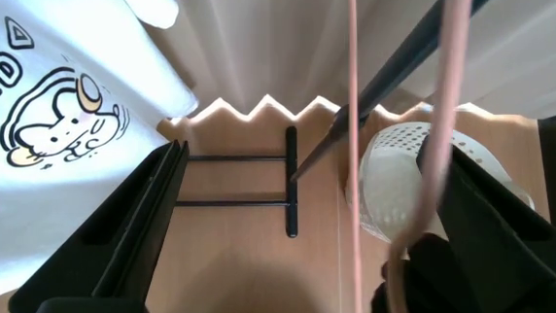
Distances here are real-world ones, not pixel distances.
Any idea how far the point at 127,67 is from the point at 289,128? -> ~76.7 cm.
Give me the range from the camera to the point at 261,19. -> ~64.9 cm.
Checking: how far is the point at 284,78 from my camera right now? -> ~94.7 cm.
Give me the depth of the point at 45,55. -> ~35.5 cm.
